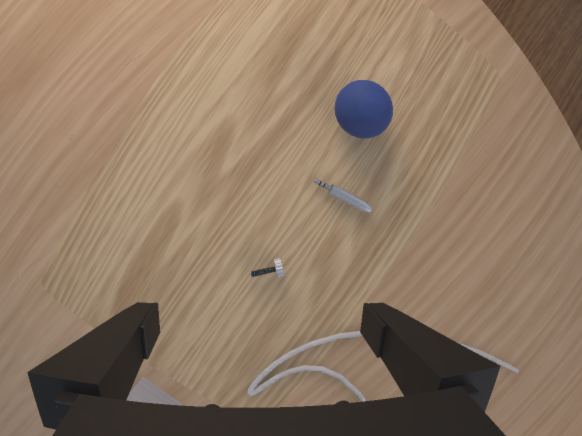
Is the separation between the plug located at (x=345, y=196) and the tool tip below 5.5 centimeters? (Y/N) N
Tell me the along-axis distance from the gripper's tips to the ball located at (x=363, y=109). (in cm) 7.8 centimeters ahead.
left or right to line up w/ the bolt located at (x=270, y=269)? My answer: right.
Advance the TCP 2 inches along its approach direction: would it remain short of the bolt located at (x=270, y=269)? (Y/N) Y
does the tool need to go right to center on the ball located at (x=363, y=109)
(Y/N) Y
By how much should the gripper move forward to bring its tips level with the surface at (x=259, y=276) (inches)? I'd say 4.6 inches.
